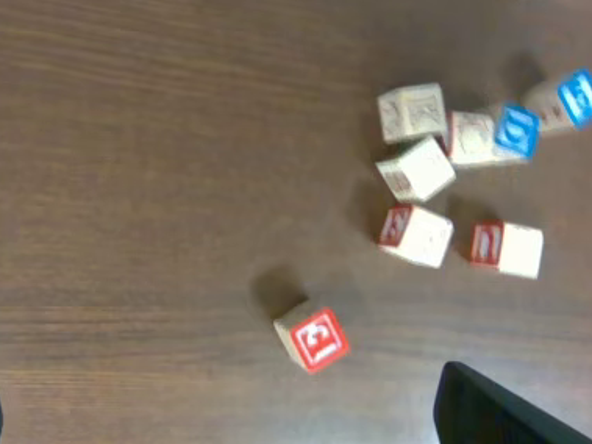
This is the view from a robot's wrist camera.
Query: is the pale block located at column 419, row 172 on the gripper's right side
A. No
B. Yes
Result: B
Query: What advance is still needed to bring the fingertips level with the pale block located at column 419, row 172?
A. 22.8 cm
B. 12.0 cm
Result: A
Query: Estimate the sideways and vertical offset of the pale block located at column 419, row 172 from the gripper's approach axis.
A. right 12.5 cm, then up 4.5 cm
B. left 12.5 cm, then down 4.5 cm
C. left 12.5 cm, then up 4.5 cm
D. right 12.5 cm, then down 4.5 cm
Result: D
